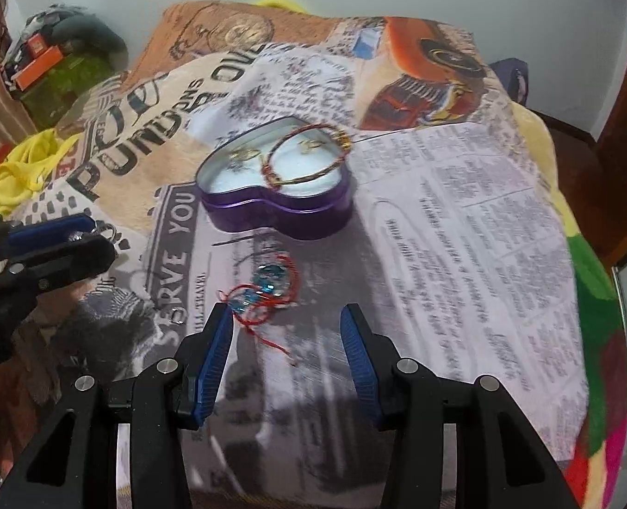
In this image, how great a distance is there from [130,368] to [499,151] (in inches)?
13.03

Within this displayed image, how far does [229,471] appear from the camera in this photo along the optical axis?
0.09m

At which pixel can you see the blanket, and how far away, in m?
(455, 260), 0.155 m

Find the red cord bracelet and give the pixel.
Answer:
(266, 294)

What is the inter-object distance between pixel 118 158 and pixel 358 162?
19.9cm

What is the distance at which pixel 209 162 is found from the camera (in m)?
0.18

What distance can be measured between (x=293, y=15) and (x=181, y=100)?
55.2 centimetres

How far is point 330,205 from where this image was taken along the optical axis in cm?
16.0

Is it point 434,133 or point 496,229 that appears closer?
point 496,229

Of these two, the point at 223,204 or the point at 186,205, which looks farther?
the point at 186,205

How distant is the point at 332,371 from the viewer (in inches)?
4.90

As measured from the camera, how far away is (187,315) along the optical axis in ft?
0.48

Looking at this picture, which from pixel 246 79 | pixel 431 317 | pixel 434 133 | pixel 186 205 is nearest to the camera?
pixel 431 317

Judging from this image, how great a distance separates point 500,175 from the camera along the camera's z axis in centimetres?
19.5

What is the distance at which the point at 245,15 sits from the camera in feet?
1.36

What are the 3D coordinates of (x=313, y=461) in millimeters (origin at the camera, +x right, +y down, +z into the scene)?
(2, 88, 99)

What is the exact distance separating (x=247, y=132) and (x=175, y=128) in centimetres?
8.8

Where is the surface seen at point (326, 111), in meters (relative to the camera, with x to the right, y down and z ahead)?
(0.014, -0.132, 0.242)

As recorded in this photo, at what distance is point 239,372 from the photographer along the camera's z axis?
0.413 feet
